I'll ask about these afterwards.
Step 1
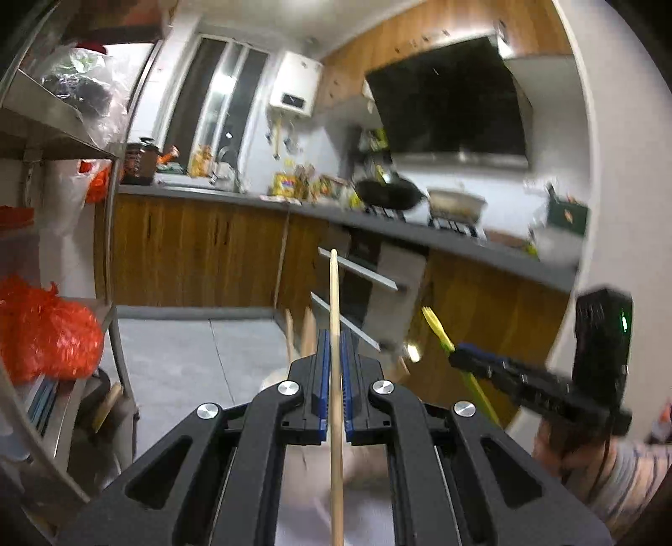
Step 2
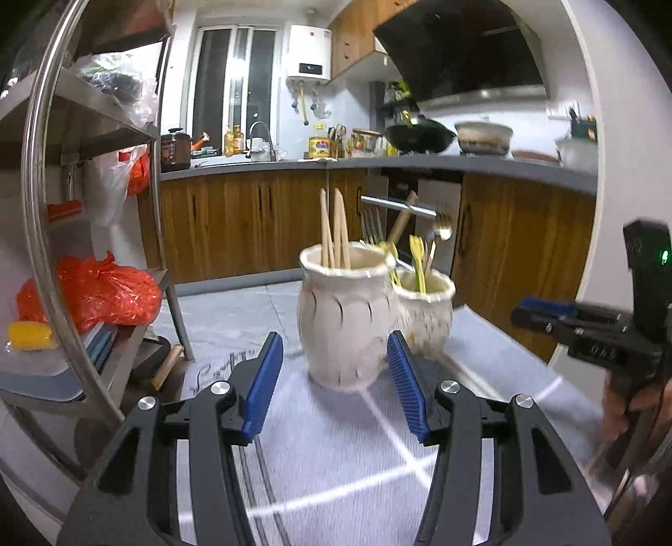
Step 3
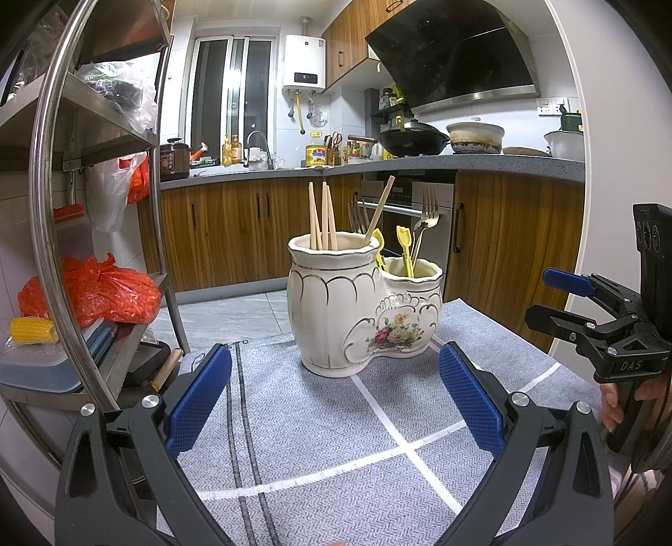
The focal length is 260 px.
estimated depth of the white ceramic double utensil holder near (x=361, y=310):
0.2 m.
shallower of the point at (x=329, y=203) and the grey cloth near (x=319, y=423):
The grey cloth near (x=319, y=423).
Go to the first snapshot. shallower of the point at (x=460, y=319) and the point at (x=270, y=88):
The point at (x=460, y=319).
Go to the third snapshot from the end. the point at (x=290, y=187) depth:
1.8 m.
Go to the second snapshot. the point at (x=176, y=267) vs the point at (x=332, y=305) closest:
The point at (x=332, y=305).
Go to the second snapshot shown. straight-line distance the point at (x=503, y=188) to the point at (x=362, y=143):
1.5 m.
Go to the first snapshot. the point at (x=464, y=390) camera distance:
0.6 m.
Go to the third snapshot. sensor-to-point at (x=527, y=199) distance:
0.5 m.
